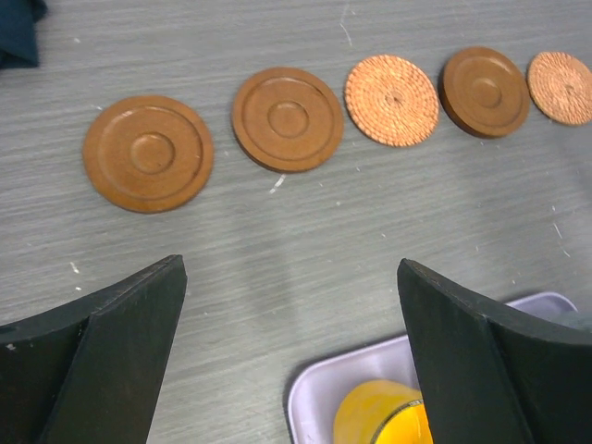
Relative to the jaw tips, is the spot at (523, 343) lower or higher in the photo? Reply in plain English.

The spot at (523, 343) is lower in the photo.

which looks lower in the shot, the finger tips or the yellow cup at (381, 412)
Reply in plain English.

The yellow cup at (381, 412) is lower in the shot.

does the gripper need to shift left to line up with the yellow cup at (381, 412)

No

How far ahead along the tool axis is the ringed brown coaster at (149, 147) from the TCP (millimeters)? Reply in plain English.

Measured along the approach axis, the fingertips are short of the ringed brown coaster at (149, 147) by 174 mm.

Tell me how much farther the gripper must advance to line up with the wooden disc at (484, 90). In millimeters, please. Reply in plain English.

The wooden disc at (484, 90) lies ahead of the gripper tips, along the gripper axis, by 293 mm.

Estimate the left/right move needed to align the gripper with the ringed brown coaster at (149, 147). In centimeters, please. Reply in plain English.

The lateral shift required before the jaws line up with the ringed brown coaster at (149, 147) is 12.9 cm to the left.

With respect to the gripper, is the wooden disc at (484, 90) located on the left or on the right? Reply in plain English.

Horizontally, the wooden disc at (484, 90) is offset from the gripper to the right.

